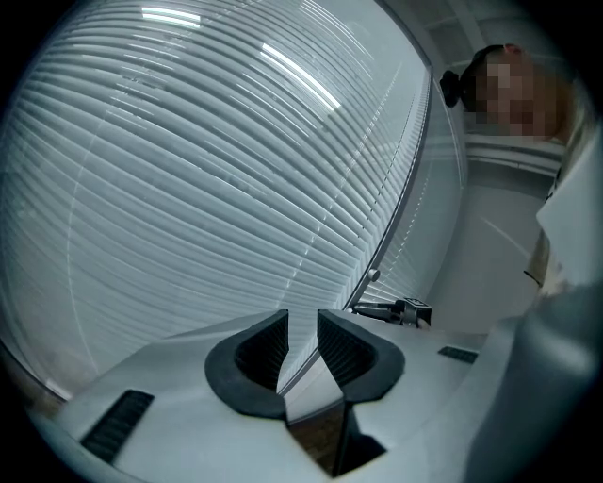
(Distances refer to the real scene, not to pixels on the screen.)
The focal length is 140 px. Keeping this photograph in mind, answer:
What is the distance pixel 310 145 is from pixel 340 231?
0.532 feet

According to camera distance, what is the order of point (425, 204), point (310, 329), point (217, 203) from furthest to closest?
1. point (425, 204)
2. point (310, 329)
3. point (217, 203)

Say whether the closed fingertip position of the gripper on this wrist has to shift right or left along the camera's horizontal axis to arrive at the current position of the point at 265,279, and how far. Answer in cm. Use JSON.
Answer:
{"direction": "left", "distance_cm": 6.9}

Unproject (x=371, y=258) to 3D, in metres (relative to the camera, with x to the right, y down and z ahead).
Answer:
(0.159, 0.038, 0.309)

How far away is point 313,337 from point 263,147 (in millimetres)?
409

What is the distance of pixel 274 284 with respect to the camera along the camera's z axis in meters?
0.234

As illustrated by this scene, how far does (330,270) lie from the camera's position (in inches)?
11.28

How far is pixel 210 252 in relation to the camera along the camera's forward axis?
0.173m

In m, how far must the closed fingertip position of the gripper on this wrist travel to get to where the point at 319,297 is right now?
0.199

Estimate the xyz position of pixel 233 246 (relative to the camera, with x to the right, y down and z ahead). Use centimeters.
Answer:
(-9.7, 0.7, 18.6)

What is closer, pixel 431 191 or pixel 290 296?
pixel 290 296

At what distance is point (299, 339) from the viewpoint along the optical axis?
0.994 feet

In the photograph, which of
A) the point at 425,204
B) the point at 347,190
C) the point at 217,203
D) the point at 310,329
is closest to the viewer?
the point at 217,203

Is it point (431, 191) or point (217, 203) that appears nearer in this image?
point (217, 203)

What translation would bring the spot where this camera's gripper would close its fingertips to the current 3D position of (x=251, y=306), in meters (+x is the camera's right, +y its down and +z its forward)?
(-0.096, 0.057, 0.113)

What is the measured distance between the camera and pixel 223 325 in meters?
0.205

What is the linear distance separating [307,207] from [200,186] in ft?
0.510

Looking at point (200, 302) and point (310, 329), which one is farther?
point (310, 329)

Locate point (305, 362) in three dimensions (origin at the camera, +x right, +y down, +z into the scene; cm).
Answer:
(0.8, 32.6, 31.5)

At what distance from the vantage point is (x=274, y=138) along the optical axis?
0.170m

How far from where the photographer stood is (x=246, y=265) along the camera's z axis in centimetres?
20.2

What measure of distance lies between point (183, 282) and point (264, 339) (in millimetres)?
171

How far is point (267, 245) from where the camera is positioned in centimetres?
21.0

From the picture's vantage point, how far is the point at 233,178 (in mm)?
162

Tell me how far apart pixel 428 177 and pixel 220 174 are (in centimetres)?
68.2

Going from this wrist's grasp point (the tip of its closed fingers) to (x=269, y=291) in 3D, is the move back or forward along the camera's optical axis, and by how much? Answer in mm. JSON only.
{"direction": "forward", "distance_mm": 124}

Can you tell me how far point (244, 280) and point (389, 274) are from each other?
17.19 inches
